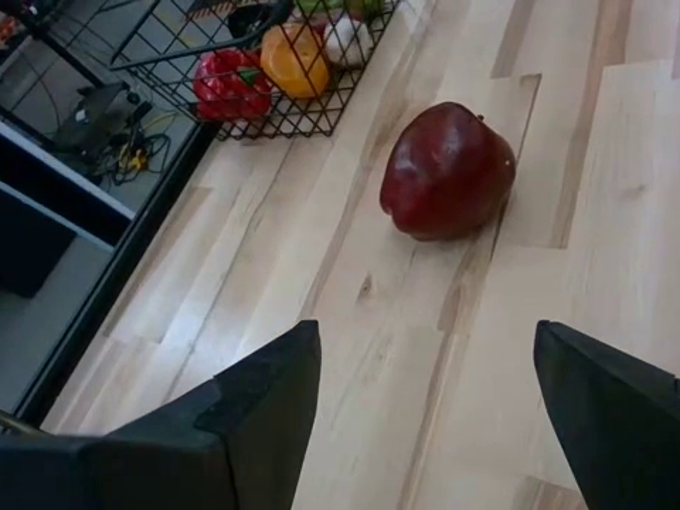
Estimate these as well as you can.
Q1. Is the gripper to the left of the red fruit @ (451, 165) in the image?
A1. yes

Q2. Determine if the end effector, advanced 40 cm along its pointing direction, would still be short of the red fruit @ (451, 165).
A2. no

